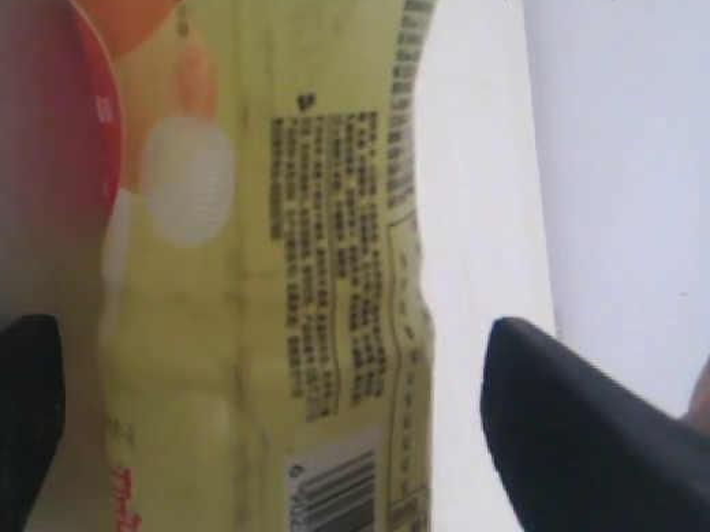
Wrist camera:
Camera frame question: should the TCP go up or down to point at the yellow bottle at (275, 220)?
Up
